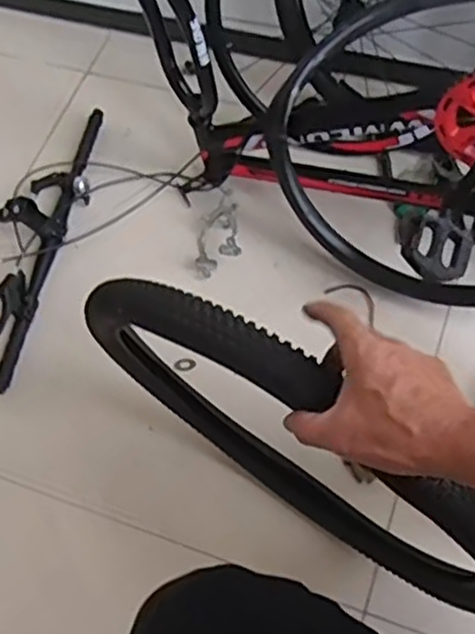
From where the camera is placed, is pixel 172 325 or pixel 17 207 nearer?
pixel 172 325

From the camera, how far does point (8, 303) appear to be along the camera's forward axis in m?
1.126

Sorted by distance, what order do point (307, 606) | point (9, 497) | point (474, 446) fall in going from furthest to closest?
point (9, 497) → point (307, 606) → point (474, 446)

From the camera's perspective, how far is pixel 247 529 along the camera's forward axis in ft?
3.322

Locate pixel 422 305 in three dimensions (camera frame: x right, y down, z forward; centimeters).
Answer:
(28.7, -1.6, 112.3)

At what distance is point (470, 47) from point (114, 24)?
72.7 cm

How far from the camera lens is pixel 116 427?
3.594ft

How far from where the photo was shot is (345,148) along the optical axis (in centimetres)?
126.3

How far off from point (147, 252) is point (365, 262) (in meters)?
0.369

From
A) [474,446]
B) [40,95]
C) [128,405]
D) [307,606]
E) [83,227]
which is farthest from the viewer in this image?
[40,95]

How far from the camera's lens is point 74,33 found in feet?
4.800

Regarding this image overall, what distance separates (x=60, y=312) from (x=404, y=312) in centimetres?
56.0

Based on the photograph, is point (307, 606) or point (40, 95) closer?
point (307, 606)

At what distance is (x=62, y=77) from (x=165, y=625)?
1178 mm

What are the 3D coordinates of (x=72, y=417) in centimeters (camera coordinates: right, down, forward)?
(-25.7, 15.6, 110.4)

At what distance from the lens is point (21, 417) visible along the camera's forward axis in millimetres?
1098

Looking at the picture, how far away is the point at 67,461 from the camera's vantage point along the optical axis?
1.062 meters

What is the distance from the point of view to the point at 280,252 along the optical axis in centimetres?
117.0

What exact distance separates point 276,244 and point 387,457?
73.1 centimetres

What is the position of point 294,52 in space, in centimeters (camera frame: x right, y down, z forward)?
(9.7, -45.2, 125.7)

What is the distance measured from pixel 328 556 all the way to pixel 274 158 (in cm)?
59.0

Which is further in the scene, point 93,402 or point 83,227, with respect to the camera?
point 83,227

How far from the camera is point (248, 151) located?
115.0 cm
